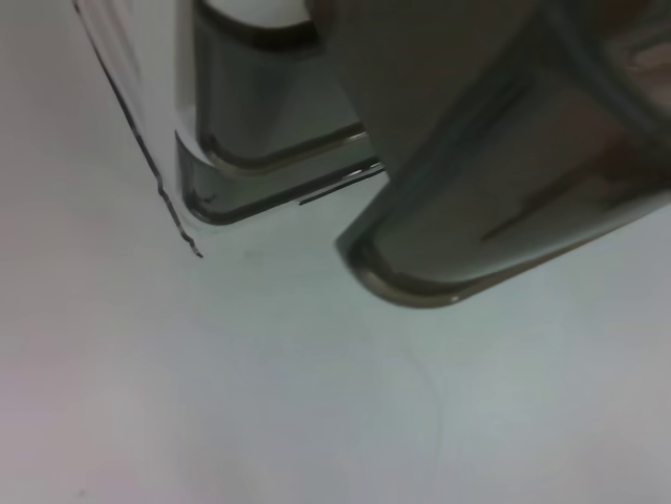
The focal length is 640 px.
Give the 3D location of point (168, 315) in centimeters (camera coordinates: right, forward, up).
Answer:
(-8.2, 31.6, -2.7)

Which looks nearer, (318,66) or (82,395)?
(318,66)

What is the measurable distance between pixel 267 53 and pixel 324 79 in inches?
0.94

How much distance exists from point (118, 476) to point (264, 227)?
13.8cm

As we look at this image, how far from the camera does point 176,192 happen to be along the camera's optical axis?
0.301 meters

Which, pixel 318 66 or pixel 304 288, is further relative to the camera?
pixel 304 288

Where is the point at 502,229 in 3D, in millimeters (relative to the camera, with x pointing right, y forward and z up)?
(21, 82, 4)

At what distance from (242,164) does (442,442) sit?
0.605 feet

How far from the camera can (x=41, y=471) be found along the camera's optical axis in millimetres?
304

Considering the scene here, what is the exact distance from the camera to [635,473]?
1.101 ft

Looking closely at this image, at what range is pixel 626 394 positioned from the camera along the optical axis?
1.108 feet

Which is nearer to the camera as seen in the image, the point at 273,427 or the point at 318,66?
the point at 318,66

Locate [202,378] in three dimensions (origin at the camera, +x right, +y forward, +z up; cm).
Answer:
(-6.5, 31.6, -5.8)

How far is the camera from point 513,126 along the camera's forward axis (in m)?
0.061

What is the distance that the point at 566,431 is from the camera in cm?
33.3

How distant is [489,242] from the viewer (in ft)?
0.288

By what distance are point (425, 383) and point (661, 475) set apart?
134 millimetres

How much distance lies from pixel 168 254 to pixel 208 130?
0.412ft

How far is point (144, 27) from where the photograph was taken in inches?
7.71

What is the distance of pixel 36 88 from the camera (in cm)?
31.5

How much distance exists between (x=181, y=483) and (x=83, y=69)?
8.15 inches
